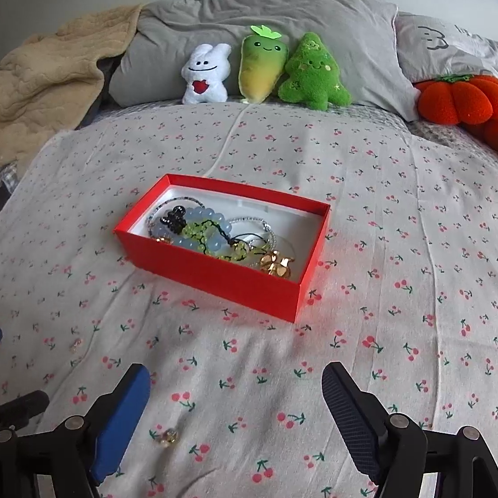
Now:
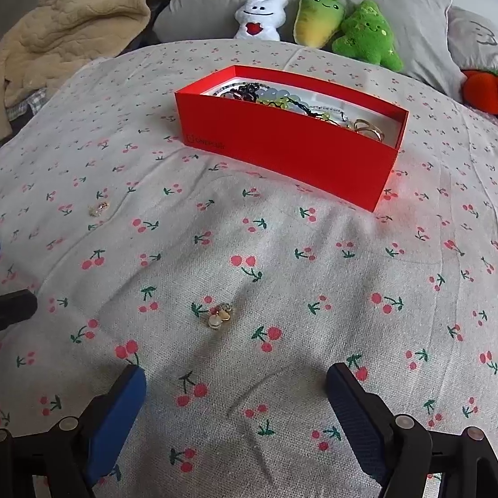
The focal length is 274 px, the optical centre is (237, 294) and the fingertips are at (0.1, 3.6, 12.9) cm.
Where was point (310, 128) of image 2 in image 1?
[224, 270]
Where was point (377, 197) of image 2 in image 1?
[295, 311]
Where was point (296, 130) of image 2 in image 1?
[215, 271]
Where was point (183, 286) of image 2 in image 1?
[142, 417]
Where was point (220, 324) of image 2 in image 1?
[169, 444]
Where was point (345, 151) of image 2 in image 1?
[257, 286]
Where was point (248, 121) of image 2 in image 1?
[175, 261]
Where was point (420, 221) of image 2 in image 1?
[341, 323]
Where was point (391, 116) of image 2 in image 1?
[314, 211]
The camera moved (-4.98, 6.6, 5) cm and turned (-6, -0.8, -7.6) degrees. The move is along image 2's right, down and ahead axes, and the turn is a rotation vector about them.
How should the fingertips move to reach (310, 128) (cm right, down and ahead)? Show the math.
Same point in image 1: (224, 270)
Lens distortion: too large to triangulate
Depth ≈ 14.8 cm
Right of the camera ≈ 4.7 cm
Down from the camera ≈ -10.7 cm
From the fingertips = (right, down, depth) − fingertips = (4.7, -10.7, 14.8) − (0.1, 3.6, 12.9) = (4.6, -14.3, 1.9) cm
Is that point where the fingertips would close? no
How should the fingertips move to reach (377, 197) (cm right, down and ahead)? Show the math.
Same point in image 1: (295, 311)
Lens distortion: too large to triangulate
Depth ≈ 16.2 cm
Right of the camera ≈ 9.7 cm
Down from the camera ≈ -6.7 cm
From the fingertips = (right, down, depth) − fingertips = (9.7, -6.7, 16.2) − (0.1, 3.6, 12.9) = (9.6, -10.3, 3.3) cm
Is that point where the fingertips would close? no
